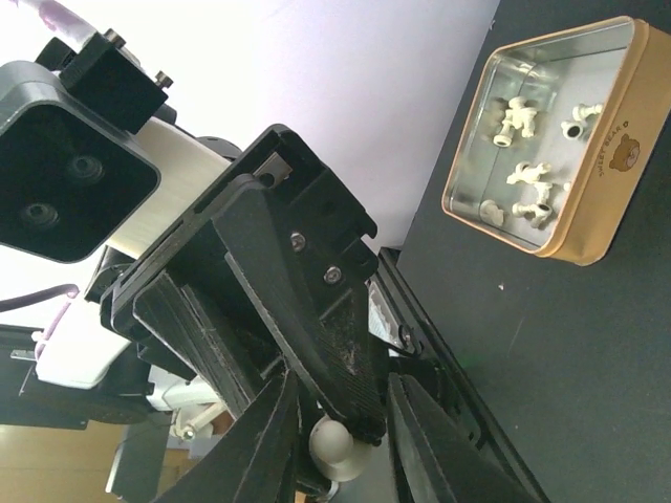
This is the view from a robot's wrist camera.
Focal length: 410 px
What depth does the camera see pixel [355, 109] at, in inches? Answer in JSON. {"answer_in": 25.6}
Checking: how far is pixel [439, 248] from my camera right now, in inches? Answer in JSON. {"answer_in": 22.7}
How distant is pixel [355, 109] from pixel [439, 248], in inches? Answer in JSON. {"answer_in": 10.2}
